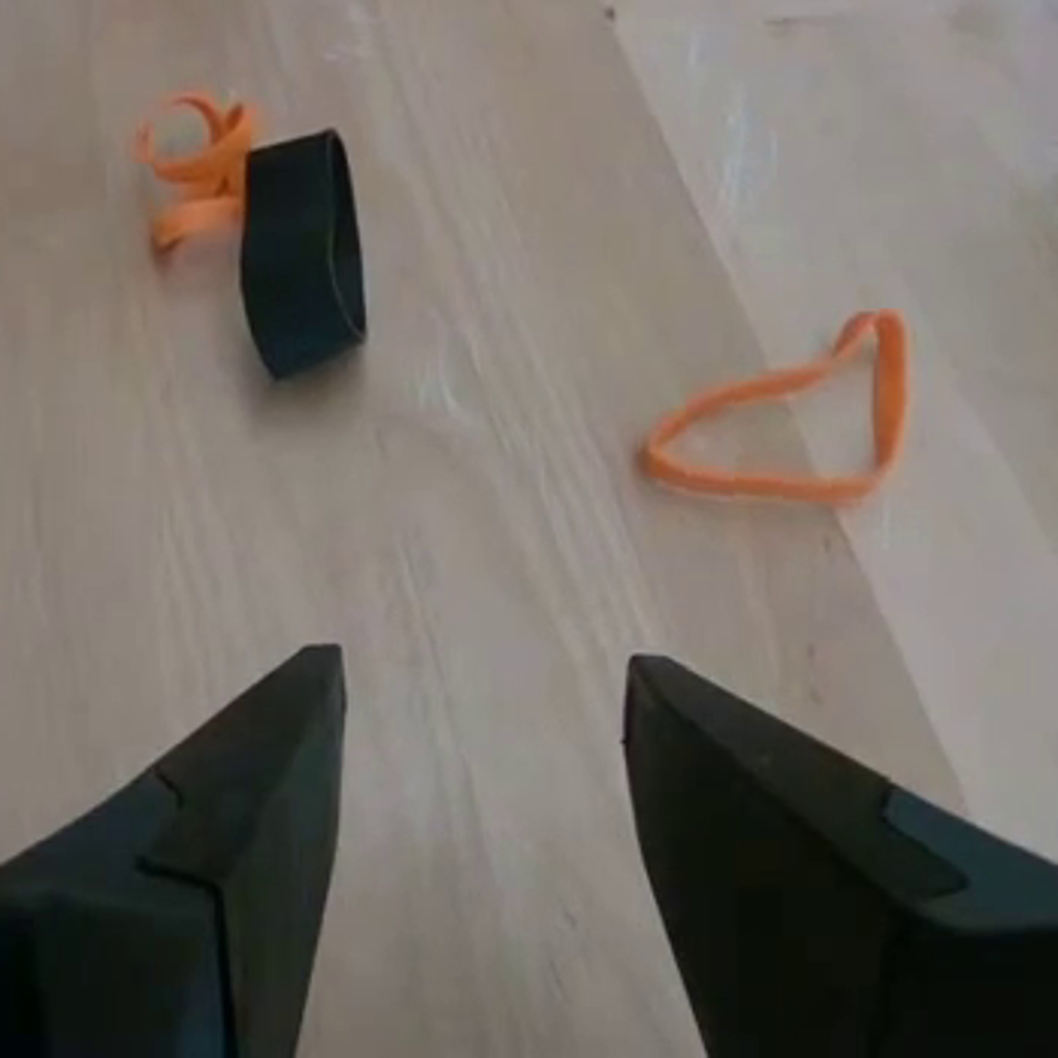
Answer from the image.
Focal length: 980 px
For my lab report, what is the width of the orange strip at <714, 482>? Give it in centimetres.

3.3 centimetres

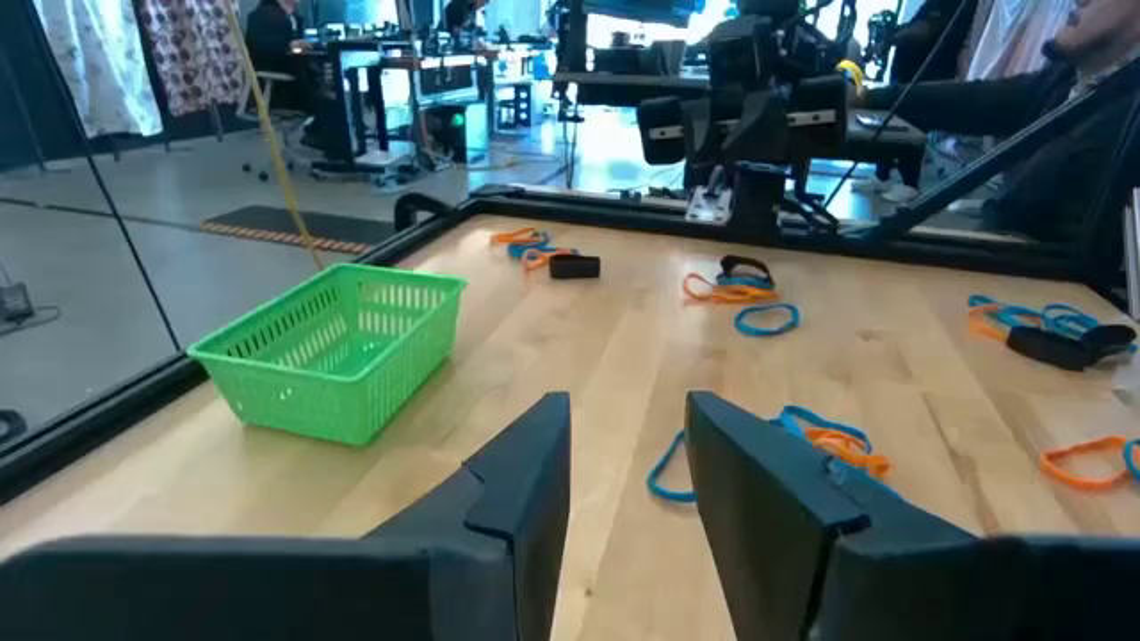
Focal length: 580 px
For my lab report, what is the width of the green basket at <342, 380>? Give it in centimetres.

15.9 centimetres

